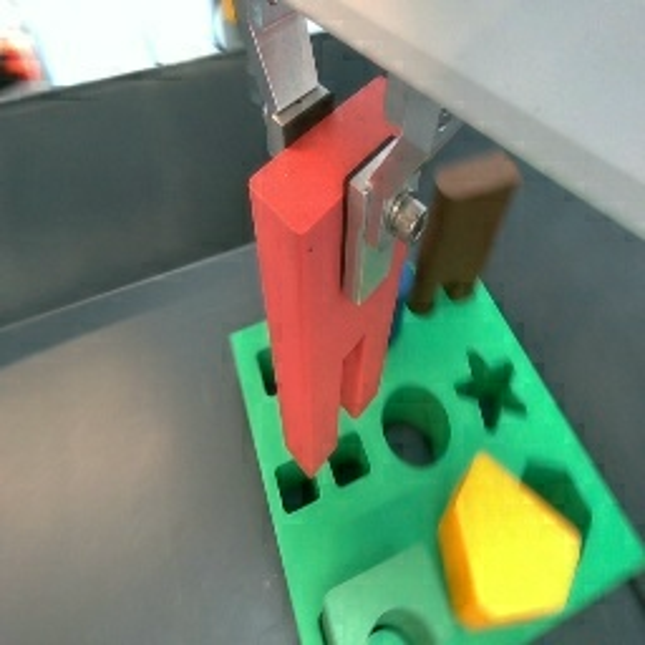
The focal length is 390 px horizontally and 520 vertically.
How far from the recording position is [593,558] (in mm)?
260

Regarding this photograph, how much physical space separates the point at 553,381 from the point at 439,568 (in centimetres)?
18.2

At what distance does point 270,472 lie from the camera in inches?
11.09

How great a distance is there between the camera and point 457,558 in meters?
0.23

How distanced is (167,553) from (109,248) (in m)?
0.23

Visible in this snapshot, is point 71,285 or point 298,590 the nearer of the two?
point 298,590

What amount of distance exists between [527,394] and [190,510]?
0.923 ft

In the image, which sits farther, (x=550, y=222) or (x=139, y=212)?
(x=139, y=212)

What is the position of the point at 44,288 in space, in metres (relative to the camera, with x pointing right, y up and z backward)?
(-0.271, 0.025, -0.389)

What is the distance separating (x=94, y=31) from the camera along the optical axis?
1.283 ft

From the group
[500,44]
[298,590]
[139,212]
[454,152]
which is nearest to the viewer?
[500,44]

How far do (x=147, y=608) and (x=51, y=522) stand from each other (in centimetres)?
9.8

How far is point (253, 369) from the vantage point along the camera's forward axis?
1.048 ft

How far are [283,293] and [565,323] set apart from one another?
313mm

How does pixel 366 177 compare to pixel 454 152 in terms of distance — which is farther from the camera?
pixel 454 152

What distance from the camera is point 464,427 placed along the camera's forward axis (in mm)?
300

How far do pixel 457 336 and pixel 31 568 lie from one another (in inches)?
14.36

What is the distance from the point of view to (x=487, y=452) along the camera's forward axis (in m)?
0.29

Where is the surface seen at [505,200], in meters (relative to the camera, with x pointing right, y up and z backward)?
(0.139, 0.067, -0.285)

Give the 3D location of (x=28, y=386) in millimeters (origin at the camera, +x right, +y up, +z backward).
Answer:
(-267, -45, -364)

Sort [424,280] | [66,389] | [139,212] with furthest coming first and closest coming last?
[139,212] > [66,389] > [424,280]

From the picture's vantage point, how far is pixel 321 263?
0.429 ft

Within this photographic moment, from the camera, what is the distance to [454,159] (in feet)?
1.47
